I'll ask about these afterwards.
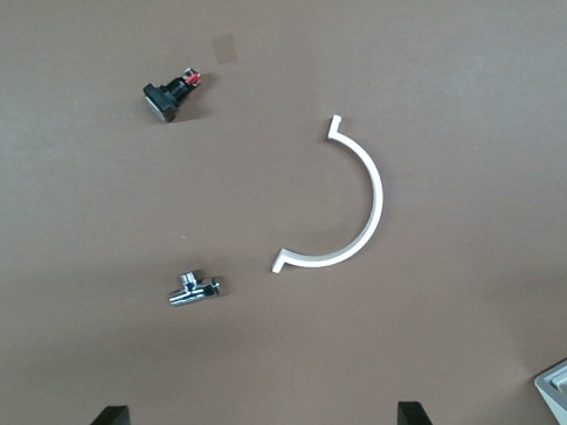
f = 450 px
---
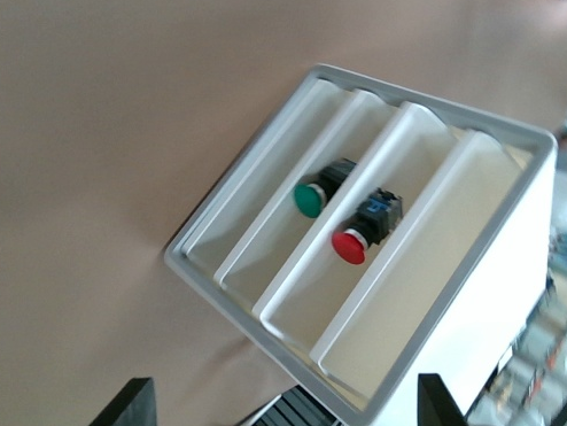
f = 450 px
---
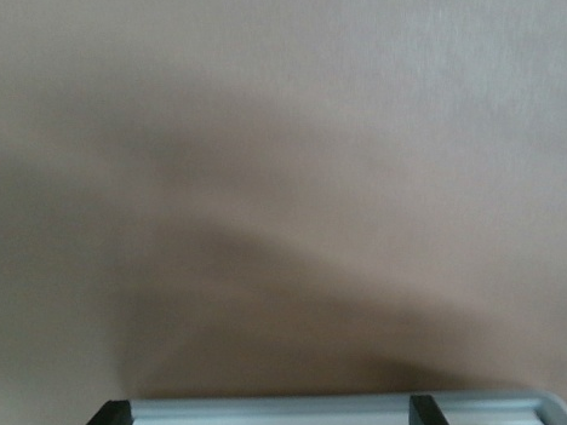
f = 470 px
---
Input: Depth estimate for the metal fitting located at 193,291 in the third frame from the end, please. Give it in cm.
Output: 54.1cm
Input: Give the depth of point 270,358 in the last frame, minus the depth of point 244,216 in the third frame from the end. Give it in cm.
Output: -25.2cm
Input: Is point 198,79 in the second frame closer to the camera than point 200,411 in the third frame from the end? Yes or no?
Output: yes
